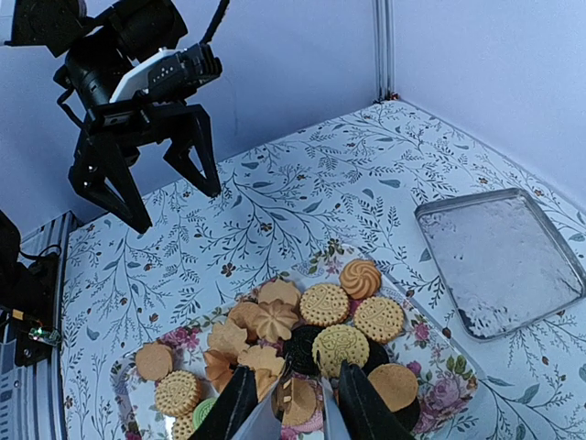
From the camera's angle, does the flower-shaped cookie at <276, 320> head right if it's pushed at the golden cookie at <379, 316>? Yes.
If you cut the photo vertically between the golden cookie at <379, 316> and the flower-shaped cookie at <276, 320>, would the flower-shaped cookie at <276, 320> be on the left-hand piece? Yes.
